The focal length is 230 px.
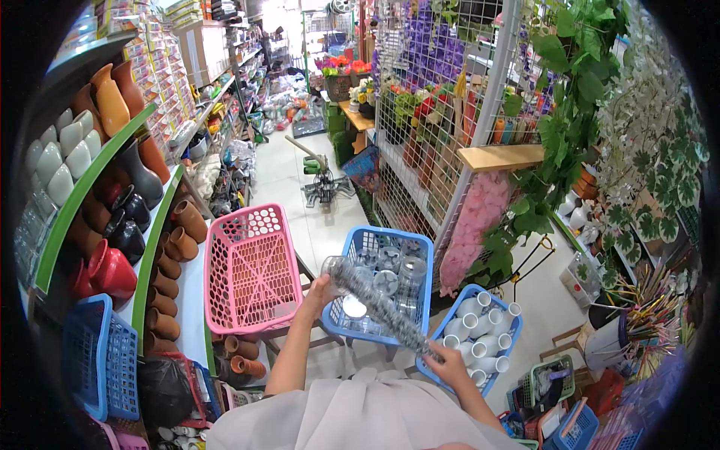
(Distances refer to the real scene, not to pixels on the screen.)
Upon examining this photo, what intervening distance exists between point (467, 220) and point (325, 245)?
1234 mm

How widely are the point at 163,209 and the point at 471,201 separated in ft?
3.732

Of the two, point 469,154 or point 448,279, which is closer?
point 469,154

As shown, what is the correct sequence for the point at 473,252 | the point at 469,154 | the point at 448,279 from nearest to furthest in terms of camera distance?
1. the point at 469,154
2. the point at 473,252
3. the point at 448,279

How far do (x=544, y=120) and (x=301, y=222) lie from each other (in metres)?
1.832

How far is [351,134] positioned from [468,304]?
1850mm

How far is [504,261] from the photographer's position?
857 millimetres

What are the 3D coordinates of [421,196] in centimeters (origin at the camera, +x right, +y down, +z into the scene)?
(27.0, -12.6, 108.5)

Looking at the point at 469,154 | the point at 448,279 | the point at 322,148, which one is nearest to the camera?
the point at 469,154

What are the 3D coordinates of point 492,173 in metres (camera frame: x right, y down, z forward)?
(0.386, -0.150, 0.611)

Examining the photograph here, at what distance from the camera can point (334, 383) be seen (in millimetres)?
285

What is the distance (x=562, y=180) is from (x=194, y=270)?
1.576 meters

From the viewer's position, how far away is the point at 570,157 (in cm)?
48.6

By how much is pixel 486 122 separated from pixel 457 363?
1.967ft

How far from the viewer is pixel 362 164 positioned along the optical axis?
58.13 inches

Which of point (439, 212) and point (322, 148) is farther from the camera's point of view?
point (322, 148)

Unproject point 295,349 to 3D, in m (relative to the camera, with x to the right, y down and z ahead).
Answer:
(-0.145, 0.265, 0.412)

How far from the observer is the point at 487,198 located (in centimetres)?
64.9

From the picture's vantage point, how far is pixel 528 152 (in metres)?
0.566

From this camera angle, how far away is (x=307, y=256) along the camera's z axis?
170.3 cm

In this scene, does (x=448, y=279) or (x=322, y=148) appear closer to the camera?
(x=448, y=279)

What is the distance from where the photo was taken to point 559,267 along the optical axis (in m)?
1.530

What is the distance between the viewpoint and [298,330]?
0.433 metres
